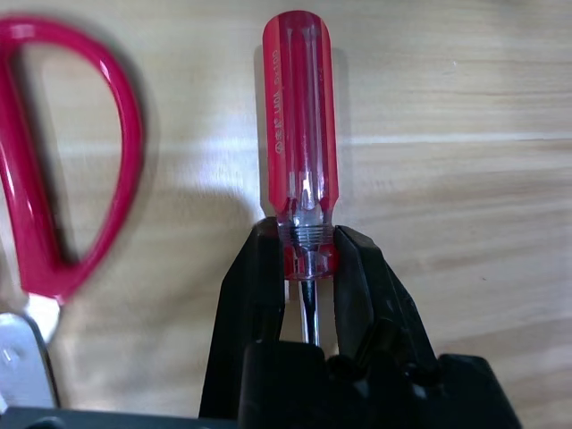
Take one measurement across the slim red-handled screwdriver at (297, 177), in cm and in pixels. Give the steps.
True size: about 2.1 cm
Edges: (269, 179), (336, 176)
Apparent size = sqrt((336 - 269)^2 + (179 - 176)^2) = 67 px
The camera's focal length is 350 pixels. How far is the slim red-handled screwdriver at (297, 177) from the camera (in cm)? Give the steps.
Distance = focal length * true size / apparent size = 350 * 2.1 / 67 = 11.0 cm
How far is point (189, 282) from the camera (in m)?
0.12
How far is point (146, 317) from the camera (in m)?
0.12
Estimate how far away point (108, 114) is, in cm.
12.0
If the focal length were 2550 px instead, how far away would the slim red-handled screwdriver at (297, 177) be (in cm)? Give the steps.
Distance = focal length * true size / apparent size = 2550 * 2.1 / 67 = 79.9 cm
